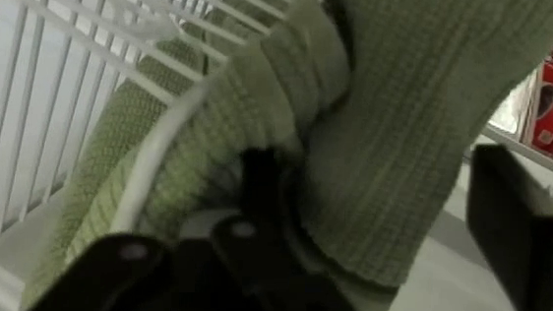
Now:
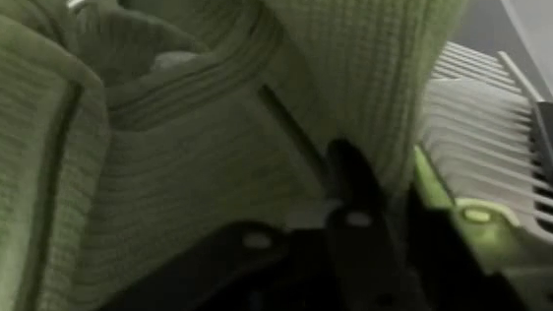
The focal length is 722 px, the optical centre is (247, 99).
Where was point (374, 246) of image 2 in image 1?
on the gripper
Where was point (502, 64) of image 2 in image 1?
out of view
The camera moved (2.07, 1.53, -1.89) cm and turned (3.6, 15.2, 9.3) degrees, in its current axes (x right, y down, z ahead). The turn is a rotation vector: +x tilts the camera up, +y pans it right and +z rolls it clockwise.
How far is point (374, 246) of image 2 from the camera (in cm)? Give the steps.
Match in image 1: it moves with the camera, so can't triangulate
Estimated depth ≈ 11.5 cm
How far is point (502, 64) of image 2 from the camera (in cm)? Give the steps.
Match in image 1: out of view, so can't triangulate
Estimated depth ≈ 39.1 cm
